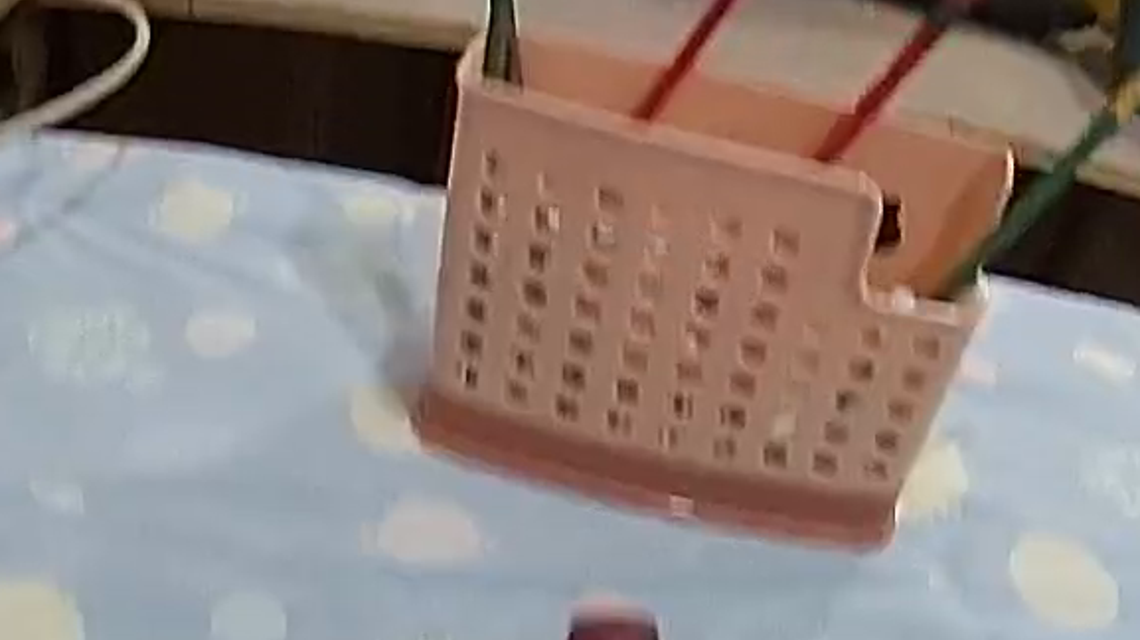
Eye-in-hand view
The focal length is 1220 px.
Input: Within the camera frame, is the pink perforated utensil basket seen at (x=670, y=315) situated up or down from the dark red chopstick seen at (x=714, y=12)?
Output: Down.
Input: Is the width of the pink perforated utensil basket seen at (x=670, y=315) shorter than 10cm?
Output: No.
